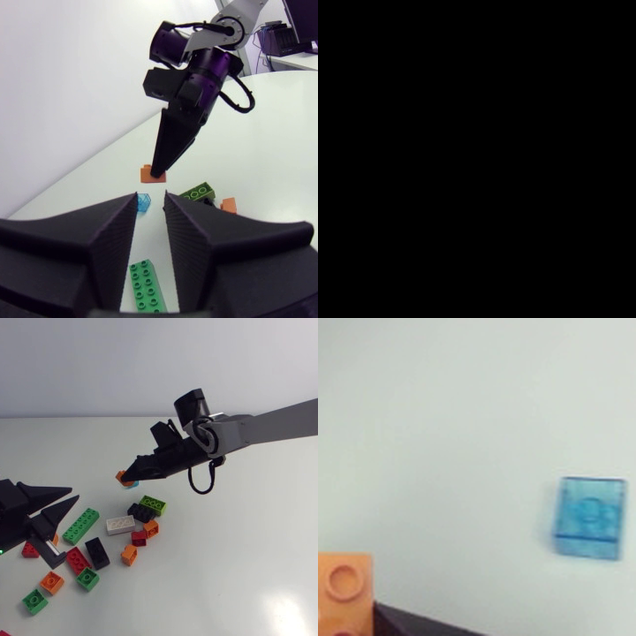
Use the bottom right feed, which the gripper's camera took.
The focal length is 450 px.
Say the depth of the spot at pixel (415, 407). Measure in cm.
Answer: ~31.1 cm.
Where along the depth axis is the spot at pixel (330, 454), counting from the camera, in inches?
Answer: ~12.4 in.
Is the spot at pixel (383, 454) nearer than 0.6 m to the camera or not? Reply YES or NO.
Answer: YES.
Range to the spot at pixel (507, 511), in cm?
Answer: ~23.9 cm.
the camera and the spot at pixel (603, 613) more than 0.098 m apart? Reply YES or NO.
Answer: YES.
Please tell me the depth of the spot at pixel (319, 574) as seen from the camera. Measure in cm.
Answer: ~10.0 cm.
